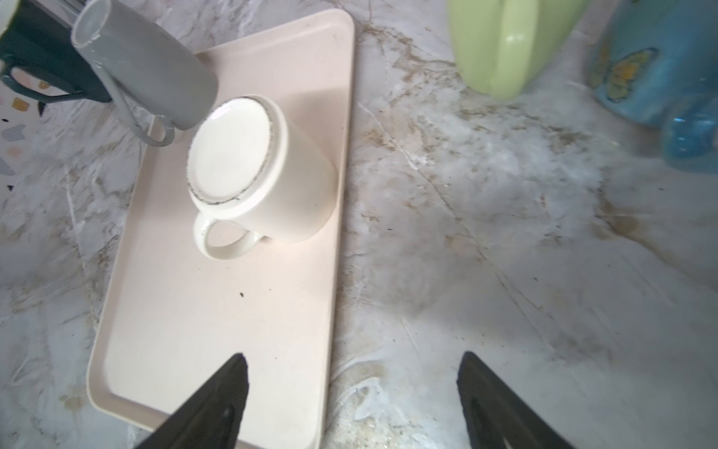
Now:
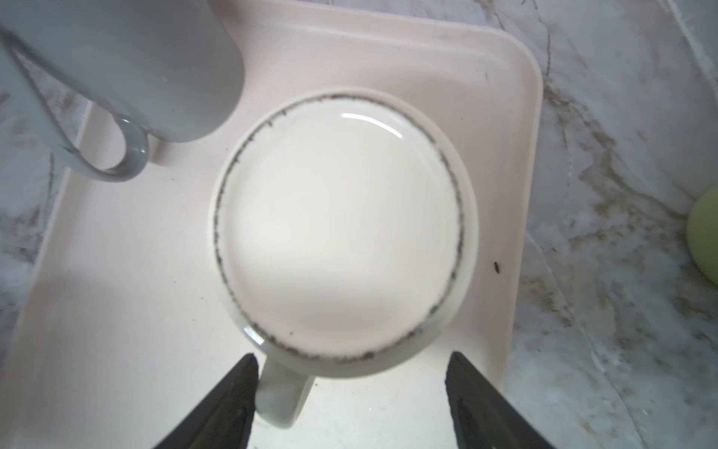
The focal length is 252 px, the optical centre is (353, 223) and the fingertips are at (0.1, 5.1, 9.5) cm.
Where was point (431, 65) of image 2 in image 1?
[304, 42]
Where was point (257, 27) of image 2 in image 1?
[223, 61]
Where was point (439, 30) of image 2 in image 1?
[303, 23]
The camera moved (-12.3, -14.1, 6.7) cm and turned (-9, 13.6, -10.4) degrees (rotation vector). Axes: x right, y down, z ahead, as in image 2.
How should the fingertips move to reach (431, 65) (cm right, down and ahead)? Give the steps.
In image 1: (304, 42)
Lens distortion: small
Corrected for the turn = (304, 42) rotated by (9, -13.6, 10.4) degrees = (272, -56)
Shift in x = 272 − 431 = -159 px
Pixels from centre = 272 − 353 = -81 px
Depth = (focal length × move right − pixels from centre × move ahead) / shift = (252 × (-12.3) − (-81) × 6.7) / (-159) = (-3099.6 − (-542.7)) / (-159) = -2556.9 / (-159) = 16.1 cm
Right of the camera ≈ 5.0 cm
Down from the camera ≈ -9.4 cm
Offset = (right, down, depth) − fingertips = (5.0, -9.4, 16.1) − (0.1, 5.1, 9.5) = (4.9, -14.5, 6.6) cm
Between the fingers? no
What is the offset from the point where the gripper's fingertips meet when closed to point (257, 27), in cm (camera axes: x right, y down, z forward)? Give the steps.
In image 1: (223, 61)
Lens distortion: small, but non-square pixels can throw off triangulation
Depth by eye ≈ 17.0 cm
Right of the camera ≈ -6.5 cm
Down from the camera ≈ -12.4 cm
Offset = (right, down, depth) − fingertips = (-6.5, -12.4, 17.0) − (0.1, 5.1, 9.5) = (-6.6, -17.5, 7.5) cm
Between the fingers? no
